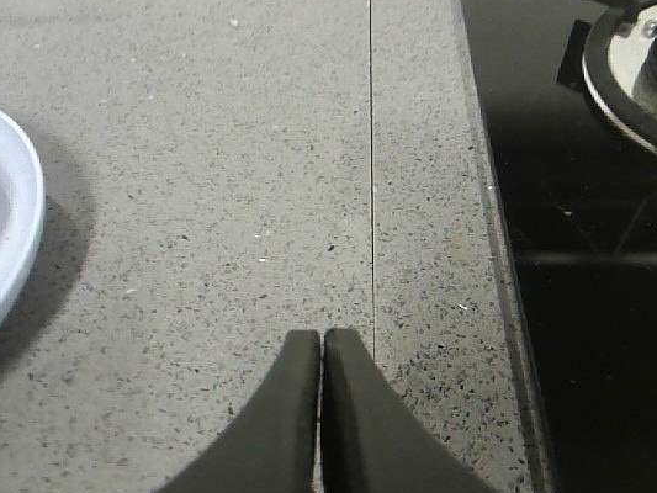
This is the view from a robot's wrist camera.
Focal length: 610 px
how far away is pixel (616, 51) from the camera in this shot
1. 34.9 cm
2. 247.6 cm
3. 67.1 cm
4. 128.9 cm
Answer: 1. 34.9 cm
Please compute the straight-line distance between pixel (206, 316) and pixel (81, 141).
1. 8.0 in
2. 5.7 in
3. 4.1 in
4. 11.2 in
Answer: 2. 5.7 in
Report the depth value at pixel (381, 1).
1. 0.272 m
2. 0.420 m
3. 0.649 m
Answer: 2. 0.420 m
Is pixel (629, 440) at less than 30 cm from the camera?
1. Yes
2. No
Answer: 1. Yes
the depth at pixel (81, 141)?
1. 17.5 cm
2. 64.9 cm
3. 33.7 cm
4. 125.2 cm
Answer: 3. 33.7 cm
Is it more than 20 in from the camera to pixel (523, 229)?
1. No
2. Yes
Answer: 1. No
